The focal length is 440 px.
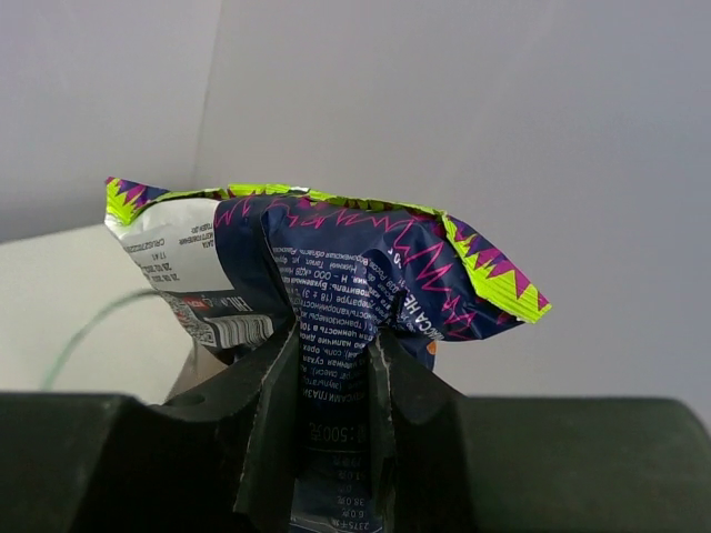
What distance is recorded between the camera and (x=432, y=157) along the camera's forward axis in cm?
43.0

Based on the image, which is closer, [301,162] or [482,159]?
[482,159]

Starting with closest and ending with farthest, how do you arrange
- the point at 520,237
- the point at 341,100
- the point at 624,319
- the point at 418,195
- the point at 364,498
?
the point at 364,498, the point at 624,319, the point at 520,237, the point at 418,195, the point at 341,100

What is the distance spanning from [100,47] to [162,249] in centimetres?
48.9

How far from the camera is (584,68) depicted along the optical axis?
0.33 metres

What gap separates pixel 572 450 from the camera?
0.104 feet

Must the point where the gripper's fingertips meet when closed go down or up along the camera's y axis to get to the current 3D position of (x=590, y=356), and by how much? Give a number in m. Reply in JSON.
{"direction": "down", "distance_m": 0.057}

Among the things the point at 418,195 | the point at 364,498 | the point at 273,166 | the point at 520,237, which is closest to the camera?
the point at 364,498

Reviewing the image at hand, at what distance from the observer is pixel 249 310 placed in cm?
15.4

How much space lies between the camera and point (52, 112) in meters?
0.52

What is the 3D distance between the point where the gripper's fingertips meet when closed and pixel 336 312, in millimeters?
35

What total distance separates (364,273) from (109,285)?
0.57 m

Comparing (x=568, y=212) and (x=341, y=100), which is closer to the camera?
(x=568, y=212)

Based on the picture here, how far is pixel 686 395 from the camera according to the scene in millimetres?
334

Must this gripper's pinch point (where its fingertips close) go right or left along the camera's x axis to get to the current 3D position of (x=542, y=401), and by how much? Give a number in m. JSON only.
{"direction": "right", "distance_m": 0.021}

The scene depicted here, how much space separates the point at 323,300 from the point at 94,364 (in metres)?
0.50

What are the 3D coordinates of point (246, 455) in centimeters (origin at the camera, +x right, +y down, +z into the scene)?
(-1.6, 2.7, 6.4)

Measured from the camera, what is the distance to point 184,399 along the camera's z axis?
0.247 ft

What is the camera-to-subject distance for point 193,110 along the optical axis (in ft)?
2.14

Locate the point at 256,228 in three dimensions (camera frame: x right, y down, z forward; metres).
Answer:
(-0.030, -0.014, 0.132)

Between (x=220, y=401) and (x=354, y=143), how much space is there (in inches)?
17.73

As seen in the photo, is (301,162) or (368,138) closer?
(368,138)

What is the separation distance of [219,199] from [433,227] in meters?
0.08

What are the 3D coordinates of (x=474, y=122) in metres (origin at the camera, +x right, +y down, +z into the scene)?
(0.107, -0.136, 0.390)

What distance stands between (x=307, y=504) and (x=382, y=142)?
1.328 feet

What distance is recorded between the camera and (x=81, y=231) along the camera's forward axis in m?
0.62

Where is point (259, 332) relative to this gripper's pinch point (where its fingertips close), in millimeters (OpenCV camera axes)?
(-29, 5, 11)
